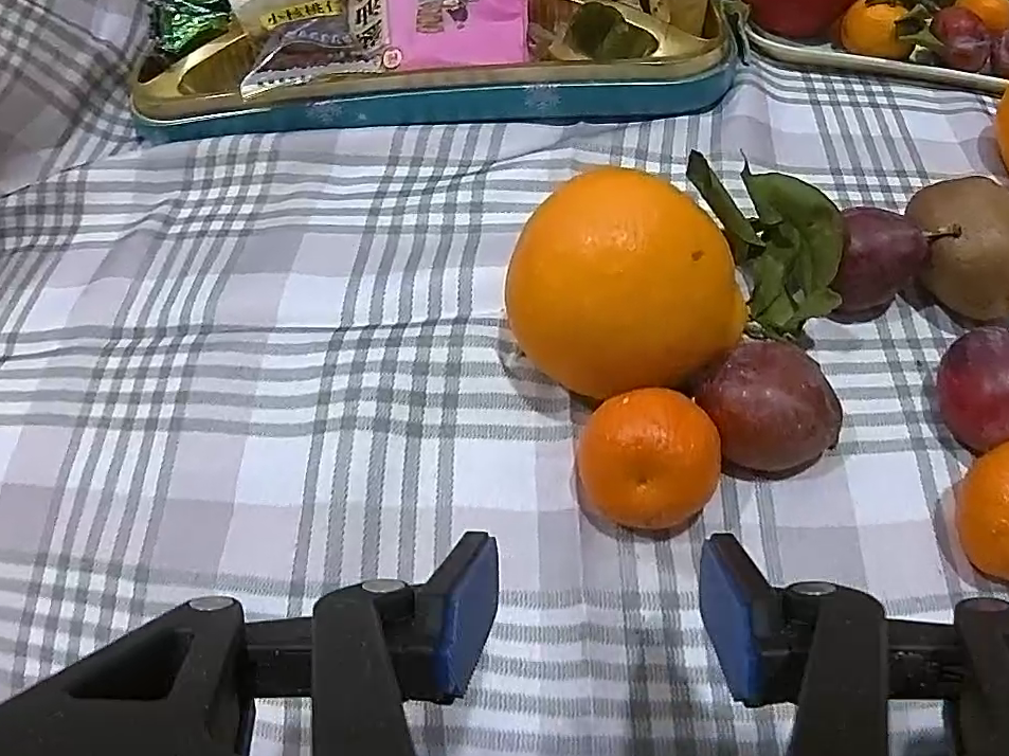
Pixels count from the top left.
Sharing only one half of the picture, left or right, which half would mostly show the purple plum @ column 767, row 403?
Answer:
Right.
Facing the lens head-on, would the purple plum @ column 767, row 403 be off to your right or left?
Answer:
Left.
